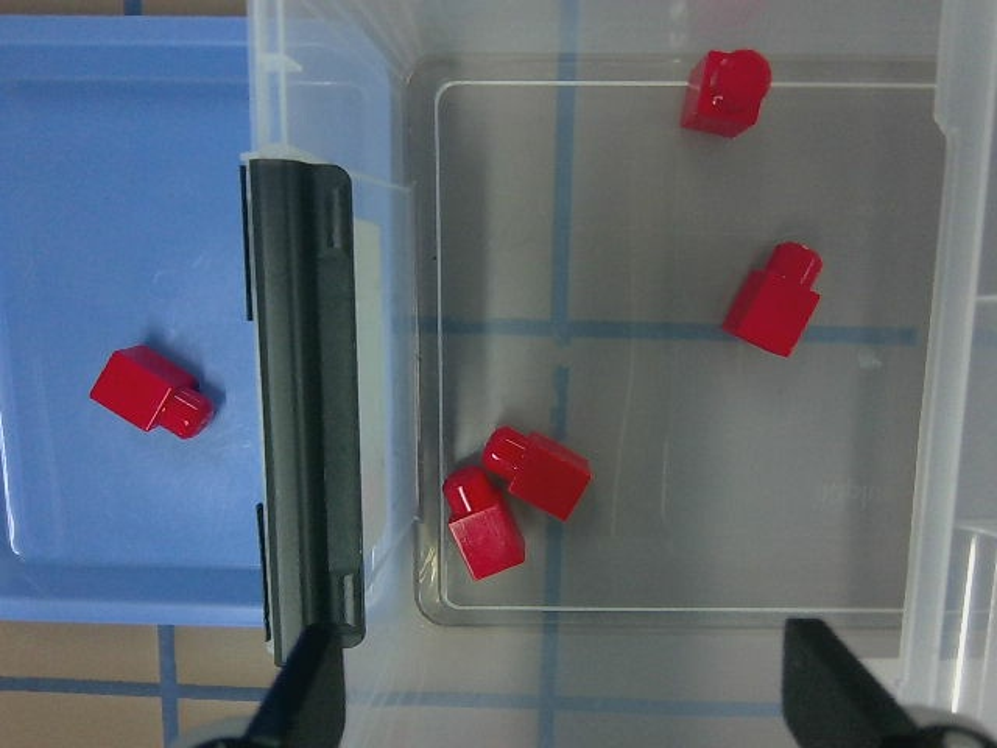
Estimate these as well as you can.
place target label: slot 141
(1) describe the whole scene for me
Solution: A clear plastic bin with a dark latch handle on its left side sits next to a shallow blue tray, both seen from above. Four red blocks with rounded knobs are in the clear bin and one more is in the blue tray. The surface underneath is tan with blue grid lines, and dark gripper fingers poke in at the bottom edge.
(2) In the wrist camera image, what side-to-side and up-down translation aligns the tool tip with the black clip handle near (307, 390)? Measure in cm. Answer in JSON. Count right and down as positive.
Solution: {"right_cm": -8.0, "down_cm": -4.2}
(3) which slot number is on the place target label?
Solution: The place target is slot 141.
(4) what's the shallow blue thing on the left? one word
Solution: Tray
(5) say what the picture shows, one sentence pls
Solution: A top-down view of red knobbed blocks split between a clear plastic bin and a blue tray, with gripper fingers at the bottom edge.
